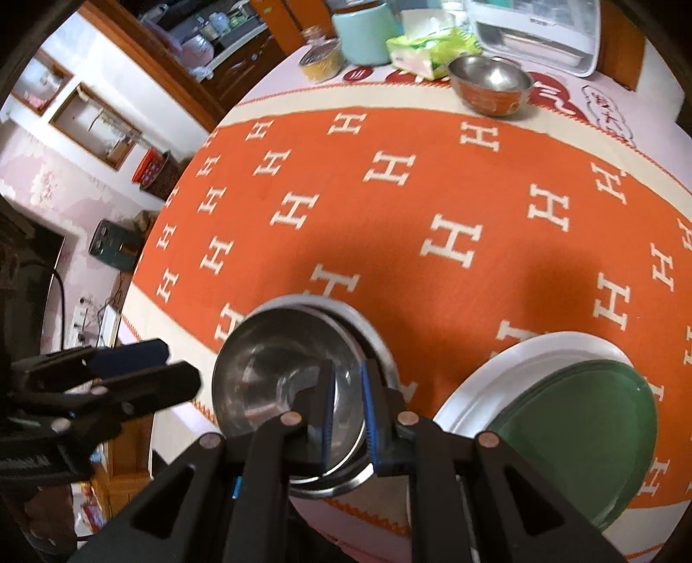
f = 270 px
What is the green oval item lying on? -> The green oval item is lying on a white dish.
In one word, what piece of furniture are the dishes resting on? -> Table
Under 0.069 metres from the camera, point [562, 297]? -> No
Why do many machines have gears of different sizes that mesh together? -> Meshing gears of different sizes lets a machine trade speed for turning force, or the other way round.
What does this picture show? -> It shows a gripper reaching over a table with metal bowls and other dishes on it, in a room inside a home.
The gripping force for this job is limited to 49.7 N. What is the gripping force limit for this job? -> 49.7 N
